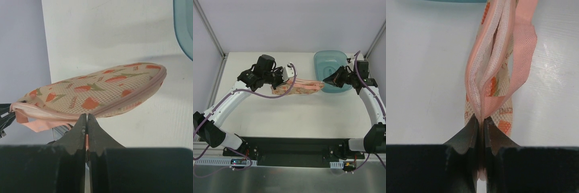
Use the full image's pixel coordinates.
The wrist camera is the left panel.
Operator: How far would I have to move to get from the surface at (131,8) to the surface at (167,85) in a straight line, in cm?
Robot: They're about 19.1 cm apart.
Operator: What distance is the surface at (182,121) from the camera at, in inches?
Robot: Its depth is about 12.2 in.
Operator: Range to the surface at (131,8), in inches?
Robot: It's about 14.0 in away.
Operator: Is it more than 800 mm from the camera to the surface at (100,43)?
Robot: no
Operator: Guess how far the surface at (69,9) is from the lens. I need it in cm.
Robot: Maybe 56.2 cm.
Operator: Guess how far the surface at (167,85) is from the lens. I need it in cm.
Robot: 32.4 cm from the camera.
